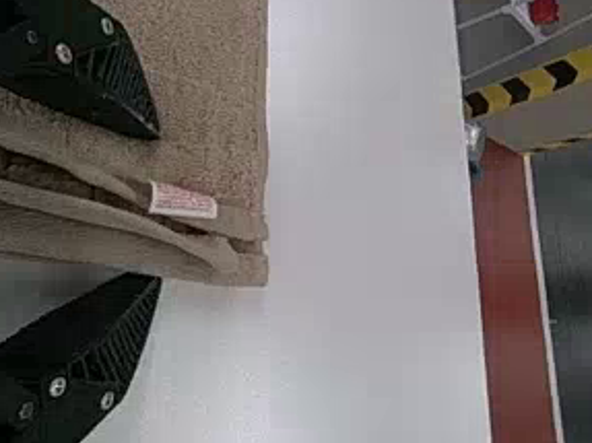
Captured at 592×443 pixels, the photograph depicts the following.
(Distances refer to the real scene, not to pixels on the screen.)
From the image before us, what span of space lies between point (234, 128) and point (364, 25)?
16.8 cm

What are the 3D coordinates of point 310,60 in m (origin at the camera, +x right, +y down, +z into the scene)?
(0.009, -0.103, 0.283)

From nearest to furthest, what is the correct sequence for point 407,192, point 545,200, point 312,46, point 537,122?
1. point 312,46
2. point 407,192
3. point 537,122
4. point 545,200

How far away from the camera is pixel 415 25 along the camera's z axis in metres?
0.378

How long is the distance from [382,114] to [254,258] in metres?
0.172

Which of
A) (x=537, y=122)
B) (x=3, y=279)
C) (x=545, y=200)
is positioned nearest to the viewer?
(x=3, y=279)

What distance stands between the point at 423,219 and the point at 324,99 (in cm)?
12.2

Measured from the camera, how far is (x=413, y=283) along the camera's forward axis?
316 millimetres

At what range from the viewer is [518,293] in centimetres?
243.8

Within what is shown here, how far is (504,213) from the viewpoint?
2474 mm

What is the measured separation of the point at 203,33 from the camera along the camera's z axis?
0.709 ft

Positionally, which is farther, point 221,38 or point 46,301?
point 221,38

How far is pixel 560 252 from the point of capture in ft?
9.681

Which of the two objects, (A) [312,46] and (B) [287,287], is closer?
(B) [287,287]

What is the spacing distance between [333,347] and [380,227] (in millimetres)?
90

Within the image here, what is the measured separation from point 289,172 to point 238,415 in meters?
0.128

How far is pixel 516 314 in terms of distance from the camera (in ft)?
7.834

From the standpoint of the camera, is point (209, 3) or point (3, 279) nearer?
point (3, 279)

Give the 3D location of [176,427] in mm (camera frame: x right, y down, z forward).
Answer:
(-50, 86, 190)

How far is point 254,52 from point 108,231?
0.120m

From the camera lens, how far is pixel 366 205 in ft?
0.973

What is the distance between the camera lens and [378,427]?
270mm

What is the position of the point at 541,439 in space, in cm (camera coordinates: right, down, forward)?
(133.4, 119.0, 237.4)
